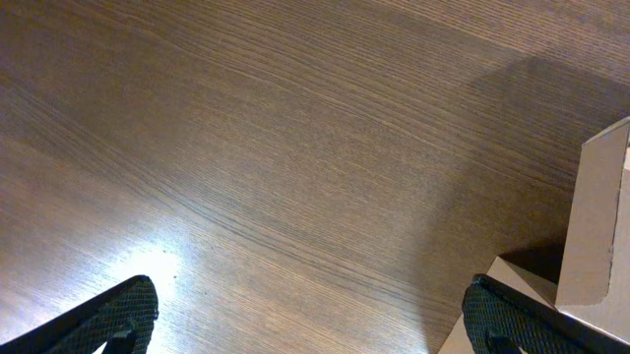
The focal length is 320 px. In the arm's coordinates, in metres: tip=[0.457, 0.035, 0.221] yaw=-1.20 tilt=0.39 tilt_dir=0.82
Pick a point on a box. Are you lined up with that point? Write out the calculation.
Box: at (594, 286)
Where the gripper would land: (355, 186)
Gap right in the picture ≈ 0.148 m
Gap up in the picture ≈ -0.039 m
Picture right, in the arm's axes = (cos(yaw), sin(yaw)) = (cos(-1.20), sin(-1.20)) = (0.362, -0.932)
Picture up, in the arm's axes = (-sin(yaw), cos(yaw)) = (0.932, 0.362)
Move = gap right · picture right + gap up · picture up = 0.148 · (0.362, -0.932) + (-0.039) · (0.932, 0.362) = (0.017, -0.152) m
Goal = tip + move = (0.457, 0.035) + (0.017, -0.152) = (0.474, -0.117) m
Length of the move = √(0.017² + (-0.152)²) = 0.153 m
Lined up (within 0.02 m)? 0.153 ≥ 0.02, so no
